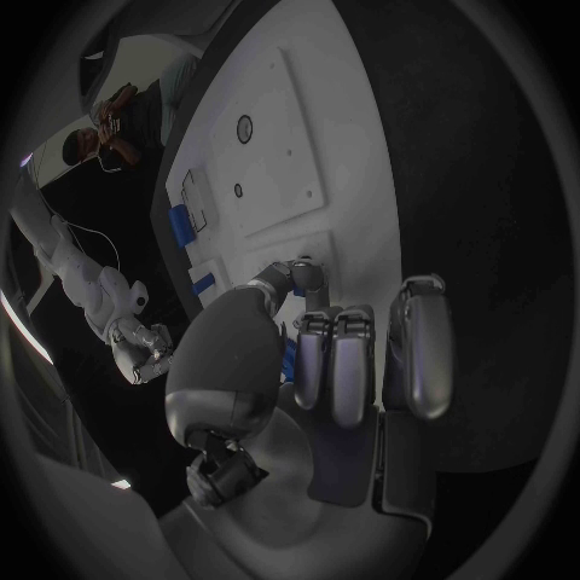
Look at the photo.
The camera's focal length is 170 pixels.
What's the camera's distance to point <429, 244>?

4 inches

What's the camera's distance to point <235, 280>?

9 inches

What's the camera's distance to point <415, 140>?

3 inches

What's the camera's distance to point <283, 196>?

5 inches

